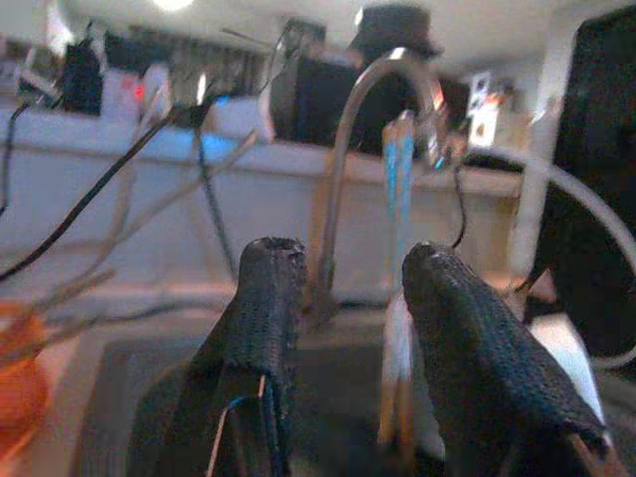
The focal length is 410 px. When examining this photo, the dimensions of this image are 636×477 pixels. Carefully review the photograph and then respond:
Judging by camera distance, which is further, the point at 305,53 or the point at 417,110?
the point at 305,53

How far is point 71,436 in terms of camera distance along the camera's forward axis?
0.972 ft

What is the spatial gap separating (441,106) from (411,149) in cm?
4.6

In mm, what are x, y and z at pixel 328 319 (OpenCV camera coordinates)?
(9, 108, 531)

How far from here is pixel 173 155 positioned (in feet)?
1.526

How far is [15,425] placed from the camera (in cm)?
29.0

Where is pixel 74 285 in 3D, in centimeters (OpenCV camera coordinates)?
(-28.5, 5.5, 45.5)

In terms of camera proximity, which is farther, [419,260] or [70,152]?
[70,152]

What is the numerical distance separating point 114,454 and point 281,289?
0.291m

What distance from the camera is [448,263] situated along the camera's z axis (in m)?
0.086

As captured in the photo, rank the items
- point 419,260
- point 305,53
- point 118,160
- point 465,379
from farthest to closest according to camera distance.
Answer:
point 305,53 → point 118,160 → point 419,260 → point 465,379

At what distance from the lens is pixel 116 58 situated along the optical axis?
0.479 meters

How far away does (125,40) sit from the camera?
0.476m

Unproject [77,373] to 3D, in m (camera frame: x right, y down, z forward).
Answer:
(-0.232, 0.128, 0.375)

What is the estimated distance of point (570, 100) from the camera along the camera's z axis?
20.81 inches

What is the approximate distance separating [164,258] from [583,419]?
49.7 centimetres

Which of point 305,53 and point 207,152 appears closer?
point 207,152

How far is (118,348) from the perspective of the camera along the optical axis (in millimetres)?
423

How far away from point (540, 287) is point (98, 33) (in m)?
0.675

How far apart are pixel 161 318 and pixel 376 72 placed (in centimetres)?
38.5

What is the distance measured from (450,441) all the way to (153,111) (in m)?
0.485

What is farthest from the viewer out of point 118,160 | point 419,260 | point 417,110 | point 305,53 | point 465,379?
point 305,53

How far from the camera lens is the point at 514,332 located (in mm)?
65
